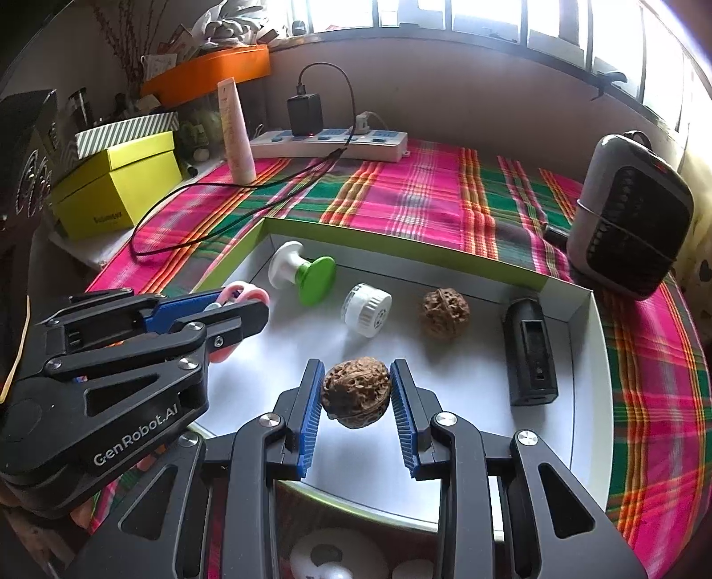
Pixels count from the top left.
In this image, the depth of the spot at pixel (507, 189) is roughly 29cm.
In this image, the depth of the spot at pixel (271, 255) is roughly 21cm.
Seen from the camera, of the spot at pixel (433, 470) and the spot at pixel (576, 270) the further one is the spot at pixel (576, 270).
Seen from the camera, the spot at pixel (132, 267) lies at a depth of 23cm.
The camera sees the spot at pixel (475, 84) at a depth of 34cm.
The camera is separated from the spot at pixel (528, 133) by 36cm.
